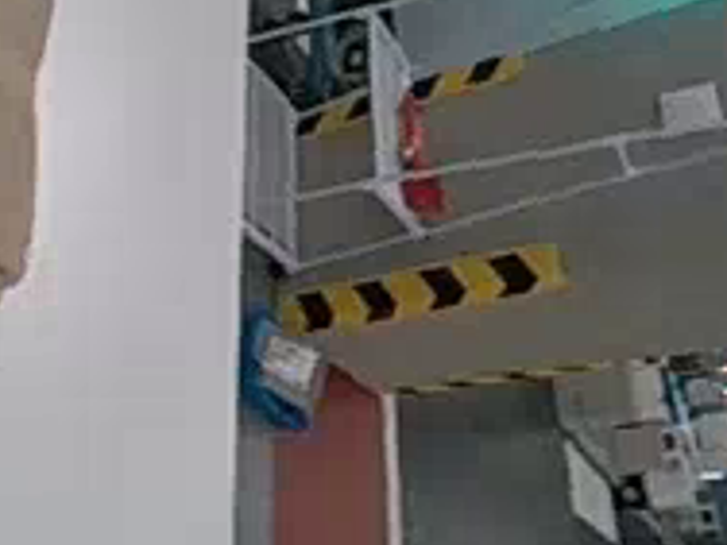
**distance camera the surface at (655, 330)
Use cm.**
259.4 cm.

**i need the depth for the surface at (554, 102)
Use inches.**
93.3 in.

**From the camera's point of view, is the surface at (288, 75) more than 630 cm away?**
Nope.

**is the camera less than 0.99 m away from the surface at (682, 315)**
Nope.

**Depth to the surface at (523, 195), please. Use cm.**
230.8 cm.

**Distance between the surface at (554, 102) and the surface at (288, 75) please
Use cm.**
90.4 cm.

